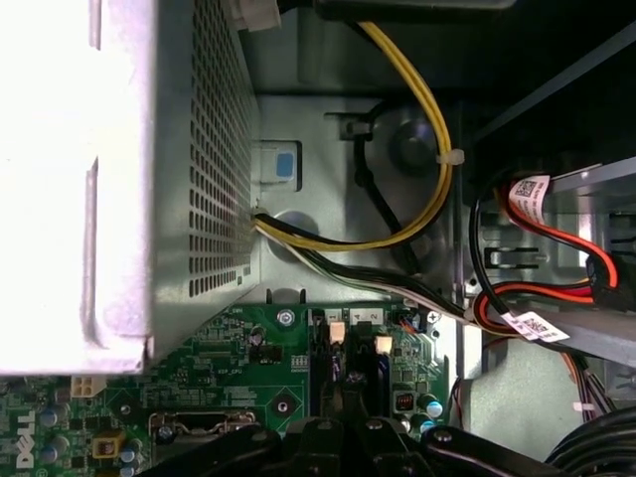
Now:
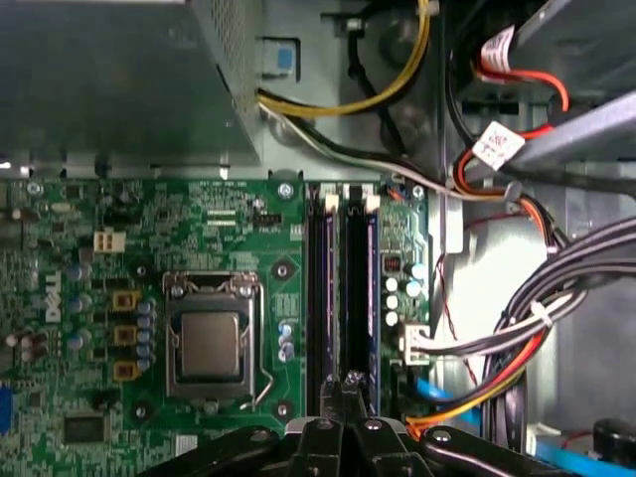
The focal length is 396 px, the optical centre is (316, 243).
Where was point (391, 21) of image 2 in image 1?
[401, 120]
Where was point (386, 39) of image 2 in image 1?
[396, 140]
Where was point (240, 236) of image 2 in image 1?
[236, 367]
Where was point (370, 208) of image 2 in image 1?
[380, 349]
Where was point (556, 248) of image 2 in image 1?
[593, 406]
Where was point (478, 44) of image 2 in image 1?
[505, 181]
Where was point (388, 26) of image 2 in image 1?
[398, 125]
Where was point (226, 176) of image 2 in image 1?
hidden
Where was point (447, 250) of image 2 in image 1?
[464, 377]
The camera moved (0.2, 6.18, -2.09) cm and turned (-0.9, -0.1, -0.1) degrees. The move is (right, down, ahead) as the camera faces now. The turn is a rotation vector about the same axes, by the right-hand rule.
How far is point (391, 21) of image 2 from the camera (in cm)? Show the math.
In image 1: (401, 120)
Lens distortion: small
With the camera's turn undone = (401, 120) rotated by (0.9, 0.1, 0.1) degrees = (402, 113)
Parallax in y = 113 - 21 = 92 px
Pixels from centre = 113 - 243 = -130 px
Depth = (focal length * move down - pixels from centre * move ahead) / parallax = (396 * 6.18 - (-130) * (-2.09)) / 92 = (2447.28 - 271.7) / 92 = 2175.58 / 92 = 23.6 cm
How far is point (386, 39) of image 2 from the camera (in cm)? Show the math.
In image 1: (396, 140)
Lens distortion: small
With the camera's turn undone = (396, 140) rotated by (0.9, 0.1, 0.1) degrees = (397, 133)
Parallax in y = 133 - 39 = 94 px
Pixels from centre = 133 - 243 = -110 px
Depth = (focal length * move down - pixels from centre * move ahead) / parallax = (396 * 6.18 - (-110) * (-2.09)) / 94 = (2447.28 - 229.9) / 94 = 2217.38 / 94 = 23.6 cm
